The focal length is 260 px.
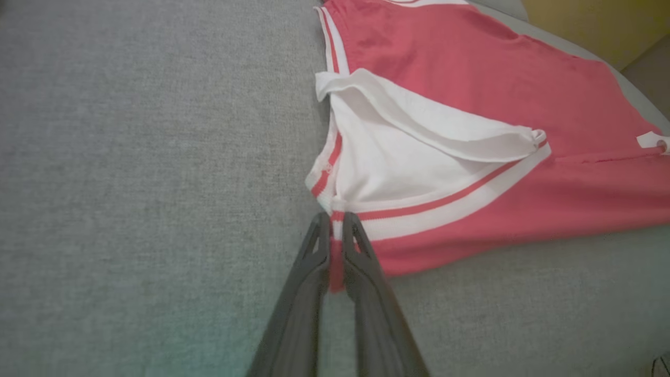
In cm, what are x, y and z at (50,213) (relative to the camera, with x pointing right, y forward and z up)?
(-11.1, 9.4, -0.5)

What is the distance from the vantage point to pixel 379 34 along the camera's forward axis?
192 mm

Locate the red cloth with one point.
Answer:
(336,262)

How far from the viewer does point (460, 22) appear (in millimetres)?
241

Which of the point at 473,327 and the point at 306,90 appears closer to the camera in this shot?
the point at 473,327

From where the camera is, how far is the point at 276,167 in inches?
5.04

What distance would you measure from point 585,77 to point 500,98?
18.6 cm

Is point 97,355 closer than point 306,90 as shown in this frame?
Yes

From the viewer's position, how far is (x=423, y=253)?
127 mm

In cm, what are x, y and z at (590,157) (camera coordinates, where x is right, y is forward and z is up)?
(20.8, 20.0, 3.4)

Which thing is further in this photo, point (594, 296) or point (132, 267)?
point (594, 296)

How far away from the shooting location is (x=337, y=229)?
99 millimetres

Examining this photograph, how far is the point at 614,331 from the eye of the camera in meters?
0.155

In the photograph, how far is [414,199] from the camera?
0.128 meters

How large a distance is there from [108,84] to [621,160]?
14.77 inches

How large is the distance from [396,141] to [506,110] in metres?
0.127

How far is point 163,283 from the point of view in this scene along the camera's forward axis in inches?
3.81

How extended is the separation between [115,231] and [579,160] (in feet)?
0.970
